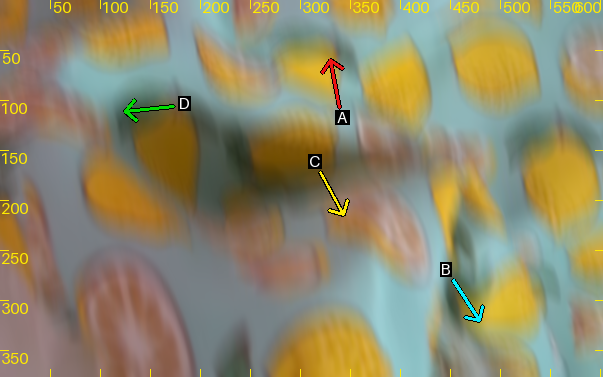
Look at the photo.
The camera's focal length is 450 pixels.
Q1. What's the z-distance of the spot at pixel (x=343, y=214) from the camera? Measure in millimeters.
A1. 87

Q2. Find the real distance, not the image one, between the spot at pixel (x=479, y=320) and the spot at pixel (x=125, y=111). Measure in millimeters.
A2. 103

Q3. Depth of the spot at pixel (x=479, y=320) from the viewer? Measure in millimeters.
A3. 127

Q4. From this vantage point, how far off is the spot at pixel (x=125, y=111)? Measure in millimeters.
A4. 103

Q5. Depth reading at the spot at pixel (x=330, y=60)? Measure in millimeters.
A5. 117

